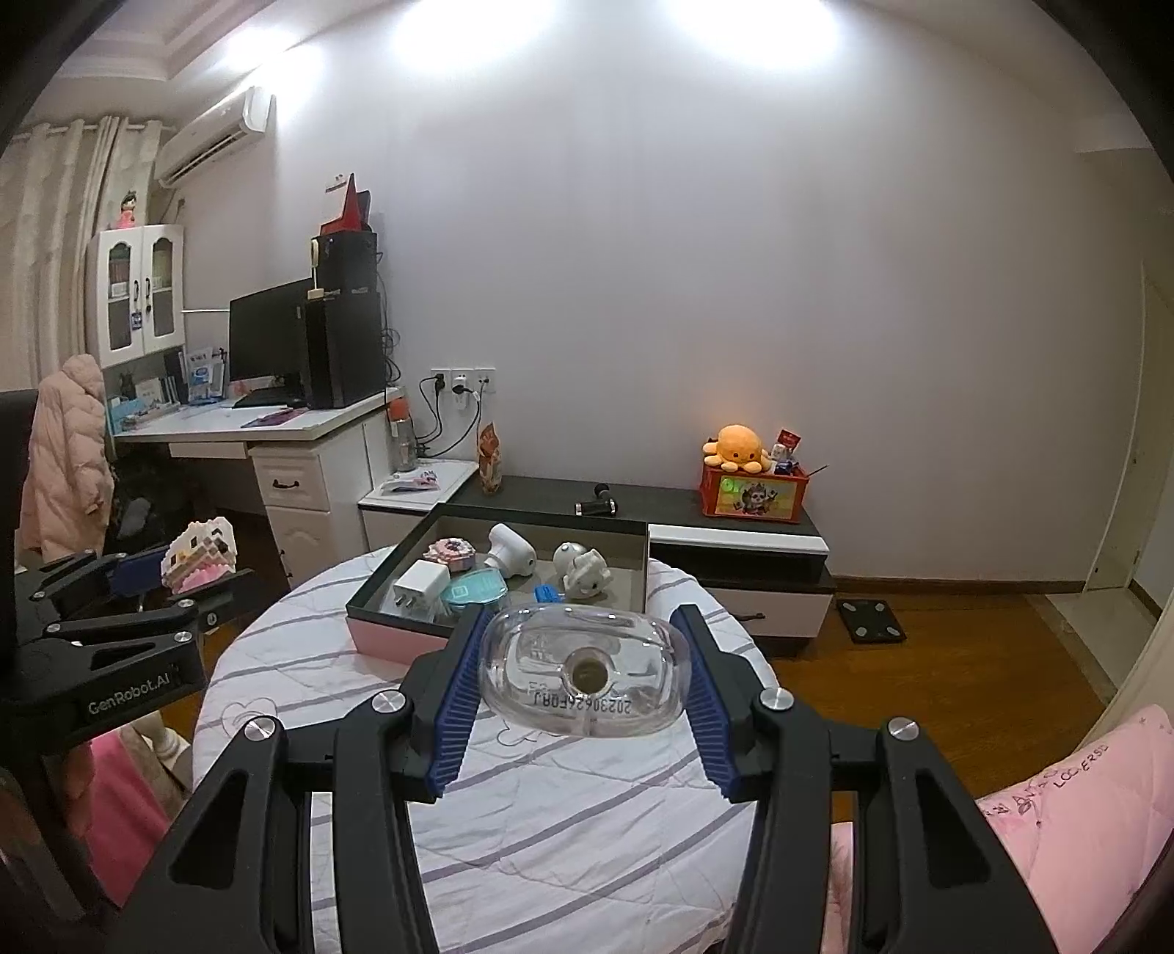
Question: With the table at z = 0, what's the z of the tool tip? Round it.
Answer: 9 inches

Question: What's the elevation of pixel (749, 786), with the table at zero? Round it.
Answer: 10 inches

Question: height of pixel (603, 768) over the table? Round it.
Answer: 0 inches

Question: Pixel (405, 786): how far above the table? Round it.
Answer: 10 inches

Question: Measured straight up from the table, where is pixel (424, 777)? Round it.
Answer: 10 inches

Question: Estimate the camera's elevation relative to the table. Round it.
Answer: 12 inches

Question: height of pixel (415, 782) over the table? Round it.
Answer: 10 inches

